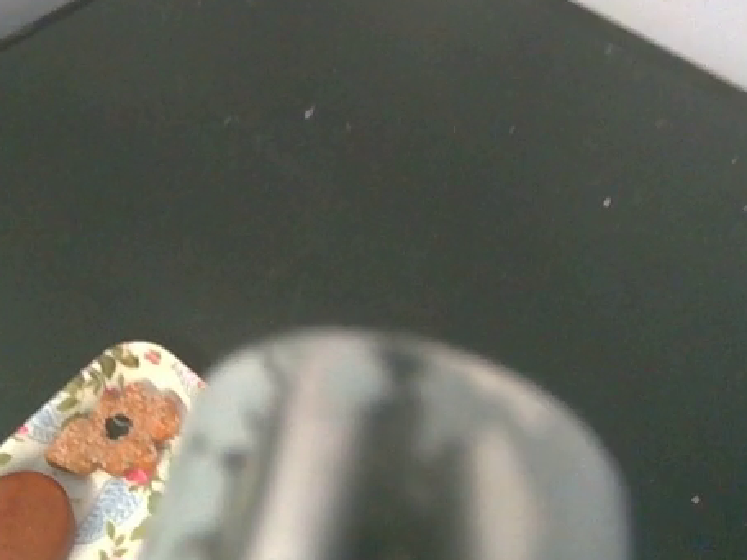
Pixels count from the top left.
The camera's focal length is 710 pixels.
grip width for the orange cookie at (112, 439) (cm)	3.7
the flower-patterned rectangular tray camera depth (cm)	29.2
